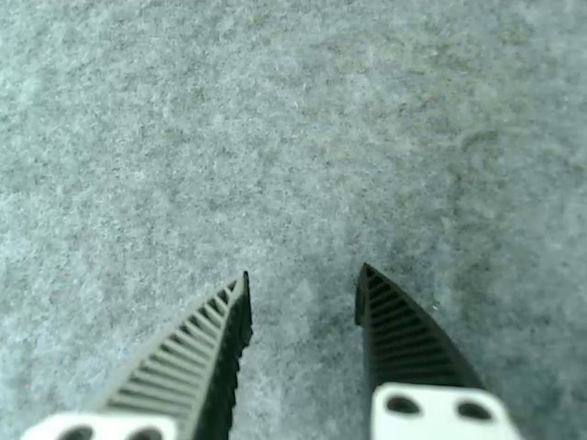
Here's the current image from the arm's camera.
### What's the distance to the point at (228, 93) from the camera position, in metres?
Estimated at 0.163 m.

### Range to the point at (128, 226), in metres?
The depth is 0.157 m.

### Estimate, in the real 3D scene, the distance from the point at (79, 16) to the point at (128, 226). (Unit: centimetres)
Roughly 10.5 cm in a straight line.

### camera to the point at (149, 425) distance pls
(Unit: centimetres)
Its depth is about 6.9 cm.

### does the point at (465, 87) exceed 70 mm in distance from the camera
Yes

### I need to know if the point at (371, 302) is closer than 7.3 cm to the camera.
No

